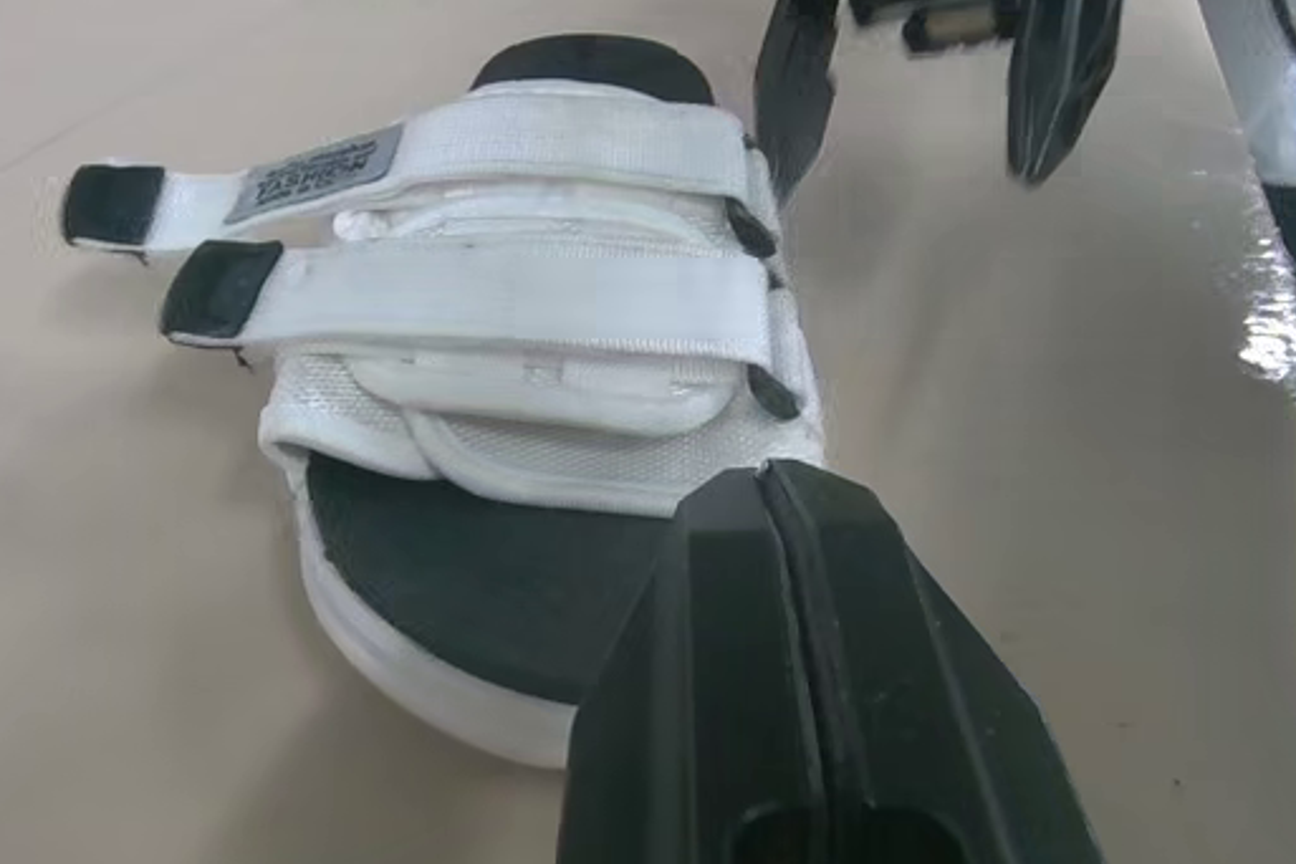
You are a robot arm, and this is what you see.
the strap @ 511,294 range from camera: 167 millimeters.
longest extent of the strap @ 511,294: 111 millimeters.
